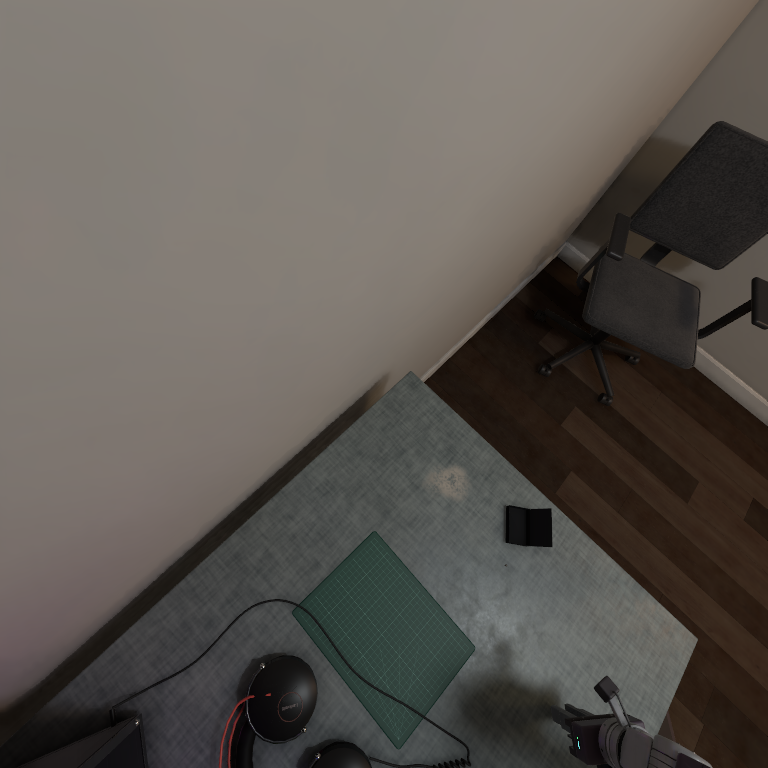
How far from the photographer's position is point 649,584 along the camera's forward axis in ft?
5.483

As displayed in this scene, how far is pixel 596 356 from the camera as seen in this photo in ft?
6.453

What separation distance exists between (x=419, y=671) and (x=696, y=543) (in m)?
1.627

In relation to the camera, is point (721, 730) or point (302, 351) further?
point (721, 730)

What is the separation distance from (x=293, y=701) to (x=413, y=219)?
78.4 centimetres

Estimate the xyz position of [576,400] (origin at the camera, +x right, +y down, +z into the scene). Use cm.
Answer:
(91.6, 7.8, 196.8)

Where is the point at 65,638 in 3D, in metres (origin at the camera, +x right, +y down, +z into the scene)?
(-0.519, 0.415, 0.674)

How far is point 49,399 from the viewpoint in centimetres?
27.7

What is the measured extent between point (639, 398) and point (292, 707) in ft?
6.586

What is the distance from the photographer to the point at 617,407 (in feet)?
6.544

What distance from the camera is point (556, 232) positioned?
1.683 meters

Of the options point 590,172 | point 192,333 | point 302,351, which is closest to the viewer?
point 192,333

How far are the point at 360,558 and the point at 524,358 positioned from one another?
1460mm

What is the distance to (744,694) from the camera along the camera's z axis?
5.137 feet

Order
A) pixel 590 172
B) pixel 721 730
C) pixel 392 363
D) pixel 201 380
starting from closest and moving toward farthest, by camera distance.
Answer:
1. pixel 201 380
2. pixel 392 363
3. pixel 590 172
4. pixel 721 730

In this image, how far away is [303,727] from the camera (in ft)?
2.276

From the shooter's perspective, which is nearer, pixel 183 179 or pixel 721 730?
pixel 183 179

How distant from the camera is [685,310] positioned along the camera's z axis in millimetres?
1675

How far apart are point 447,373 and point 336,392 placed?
112.2 cm

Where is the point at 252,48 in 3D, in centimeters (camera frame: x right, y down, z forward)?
(-6.7, -17.0, 21.0)

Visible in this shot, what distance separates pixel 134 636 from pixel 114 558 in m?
0.259

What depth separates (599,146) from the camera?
3.504 feet

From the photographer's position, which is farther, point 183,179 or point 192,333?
point 192,333
